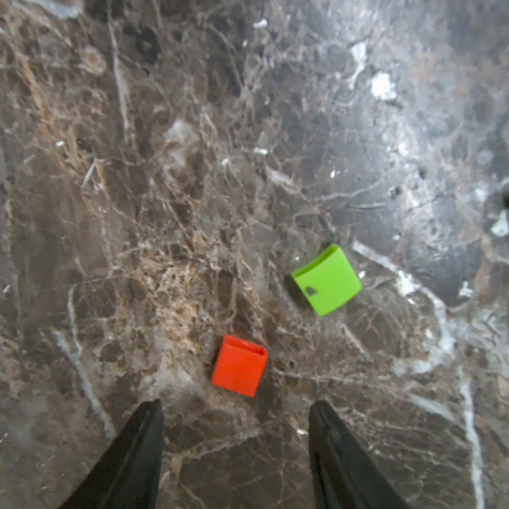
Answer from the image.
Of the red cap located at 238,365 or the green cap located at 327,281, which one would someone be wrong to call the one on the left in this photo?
the green cap
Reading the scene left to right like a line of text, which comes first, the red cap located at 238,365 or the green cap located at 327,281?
the red cap
